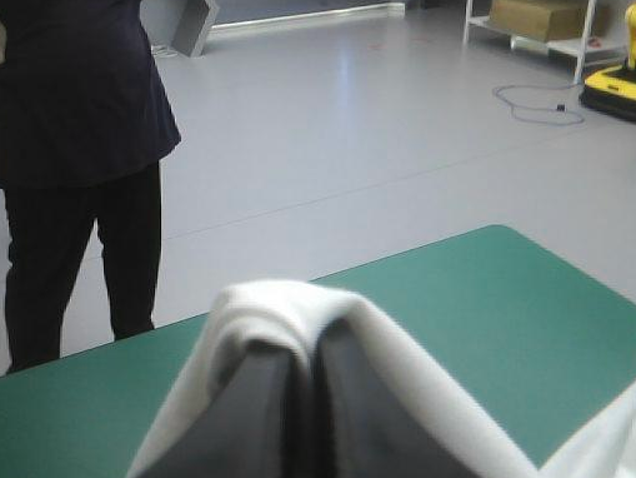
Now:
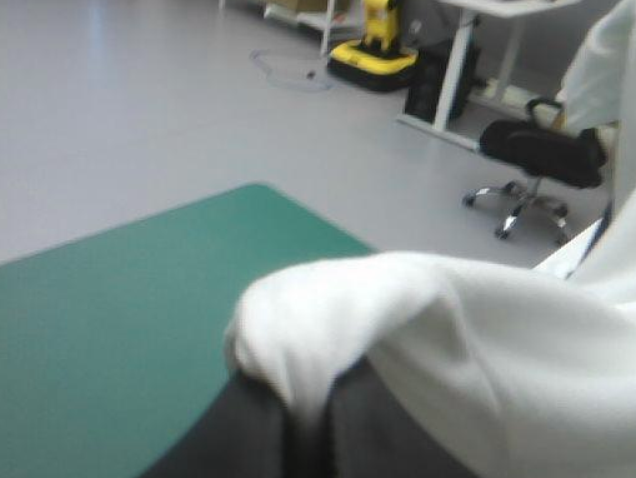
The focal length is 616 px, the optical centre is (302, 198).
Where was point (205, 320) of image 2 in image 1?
[442, 359]
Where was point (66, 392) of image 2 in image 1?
hidden
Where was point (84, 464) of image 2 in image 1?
hidden
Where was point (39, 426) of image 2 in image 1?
hidden
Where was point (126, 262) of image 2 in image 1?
[367, 294]
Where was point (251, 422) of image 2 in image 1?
on the gripper
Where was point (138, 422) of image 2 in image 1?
hidden
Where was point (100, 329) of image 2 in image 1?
hidden
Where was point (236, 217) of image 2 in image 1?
[476, 256]
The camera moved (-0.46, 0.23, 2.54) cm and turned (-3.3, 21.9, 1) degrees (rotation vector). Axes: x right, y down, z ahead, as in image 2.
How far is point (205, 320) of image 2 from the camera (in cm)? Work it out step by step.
In image 1: (442, 359)
Lens distortion: small
Corrected for the turn = (442, 359) rotated by (3.3, -21.9, -1) degrees = (205, 319)
Shift in y = 319 - 320 = -1 px, too small to triangulate
Estimated depth ~ 83.4 cm
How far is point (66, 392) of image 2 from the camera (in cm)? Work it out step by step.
In image 1: hidden, so can't triangulate
Estimated depth ~ 70.3 cm
